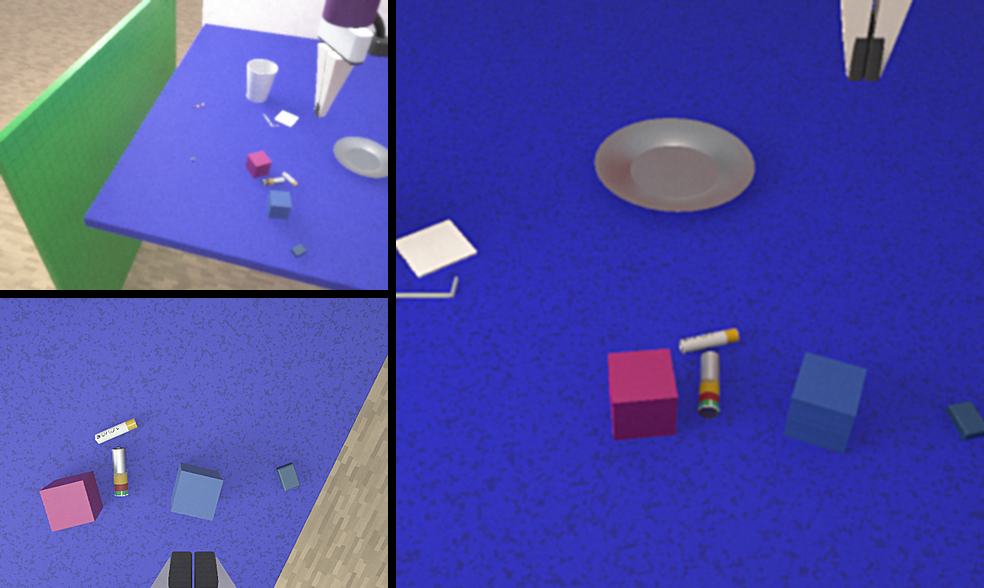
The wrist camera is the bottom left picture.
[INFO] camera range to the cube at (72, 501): 31.8 cm
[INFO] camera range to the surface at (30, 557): 36.5 cm
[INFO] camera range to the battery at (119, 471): 34.5 cm
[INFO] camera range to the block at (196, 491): 32.4 cm
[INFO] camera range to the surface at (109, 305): 33.6 cm
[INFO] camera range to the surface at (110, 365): 34.4 cm
